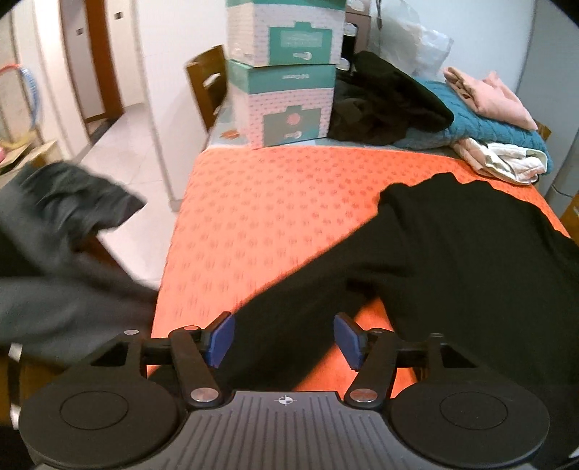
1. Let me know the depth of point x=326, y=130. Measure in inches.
18.6 in
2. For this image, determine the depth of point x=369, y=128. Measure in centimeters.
44.7 cm
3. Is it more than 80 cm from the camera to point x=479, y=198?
no
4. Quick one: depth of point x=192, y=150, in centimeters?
115.8 cm
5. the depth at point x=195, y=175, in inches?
15.3 in
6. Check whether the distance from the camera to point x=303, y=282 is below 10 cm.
no
